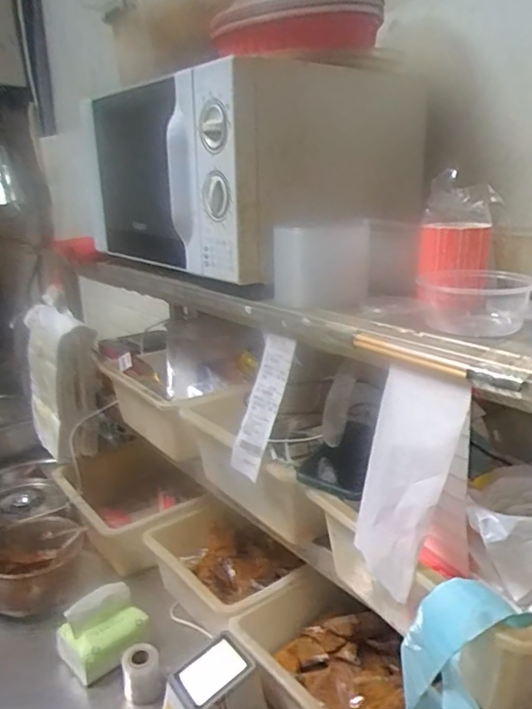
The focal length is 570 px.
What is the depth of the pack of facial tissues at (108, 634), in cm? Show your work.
Edges: (63, 661), (138, 607)
Actual span ≈ 14.4 cm
Apparent span = √((138 - 63)² + (661 - 607)²) = 92 px
Distance from the camera = focal length · actual span / apparent span = 570 · 14.4 / 92 = 89.2 cm
